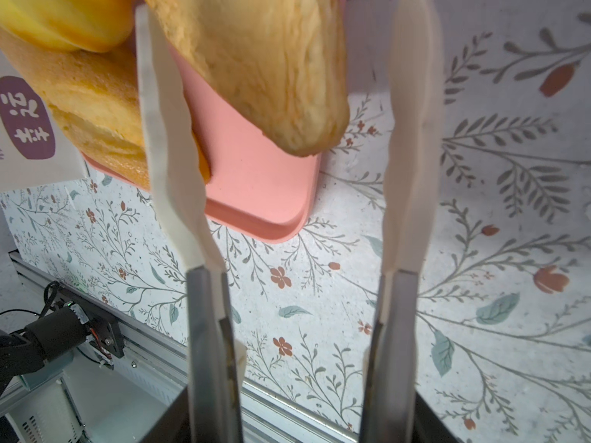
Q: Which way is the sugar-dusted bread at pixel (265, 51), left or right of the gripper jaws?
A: left
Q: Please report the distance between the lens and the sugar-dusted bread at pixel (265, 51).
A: ~9.6cm
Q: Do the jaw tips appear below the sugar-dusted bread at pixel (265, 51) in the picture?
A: yes
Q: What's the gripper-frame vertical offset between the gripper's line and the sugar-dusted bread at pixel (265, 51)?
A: up: 9.8cm
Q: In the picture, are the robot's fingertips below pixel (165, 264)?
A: yes
